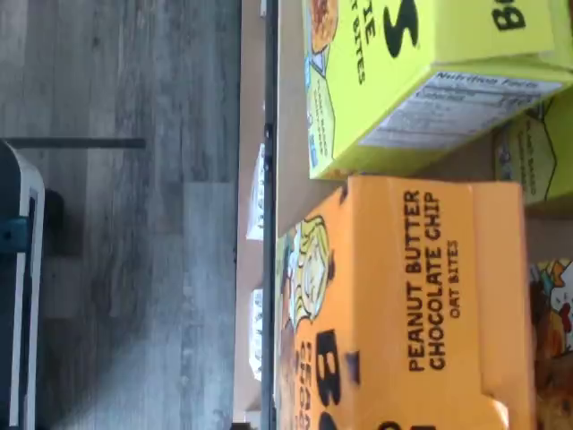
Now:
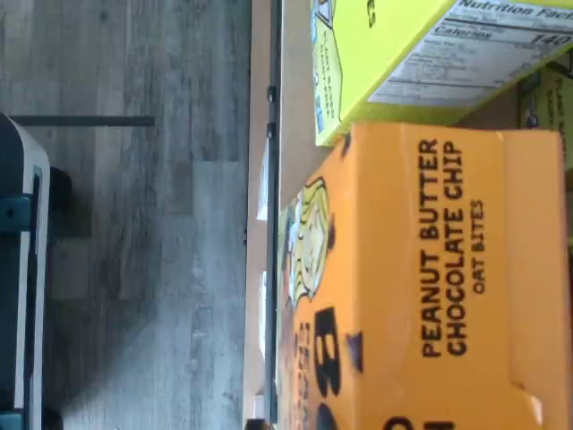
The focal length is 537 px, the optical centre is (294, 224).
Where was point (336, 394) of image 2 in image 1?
[336, 404]
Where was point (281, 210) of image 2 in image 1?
[278, 238]
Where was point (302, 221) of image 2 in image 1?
[301, 252]
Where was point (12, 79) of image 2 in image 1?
[5, 102]
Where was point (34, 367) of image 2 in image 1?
[28, 386]
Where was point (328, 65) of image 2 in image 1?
[321, 109]
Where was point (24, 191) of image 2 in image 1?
[21, 213]
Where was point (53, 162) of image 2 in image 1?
[47, 184]
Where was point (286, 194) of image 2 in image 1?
[283, 222]
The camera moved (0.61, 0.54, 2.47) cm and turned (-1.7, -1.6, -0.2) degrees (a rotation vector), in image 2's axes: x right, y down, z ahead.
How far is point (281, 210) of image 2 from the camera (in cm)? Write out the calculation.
Same point in image 1: (278, 238)
Lens distortion: small
Corrected for the turn = (278, 238) rotated by (1.7, 1.6, 0.2) degrees = (293, 222)
Parallax in x = 293 - 281 = 12 px
Pixels from centre = 293 - 294 = -1 px
Depth = (focal length * move right - pixels from centre * move ahead) / parallax = (537 * 0.61 - (-1) * 2.47) / 12 = (327.57 - (-2.47)) / 12 = 330.04 / 12 = 27.5 cm
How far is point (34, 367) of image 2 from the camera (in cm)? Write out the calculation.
Same point in image 1: (28, 386)
Lens distortion: small
Corrected for the turn = (28, 386) rotated by (1.7, 1.6, 0.2) degrees = (48, 366)
Parallax in x = 48 - 34 = 14 px
Pixels from centre = 48 - 294 = -246 px
Depth = (focal length * move right - pixels from centre * move ahead) / parallax = (537 * 0.61 - (-246) * 2.47) / 14 = (327.57 - (-607.62)) / 14 = 935.19 / 14 = 66.8 cm
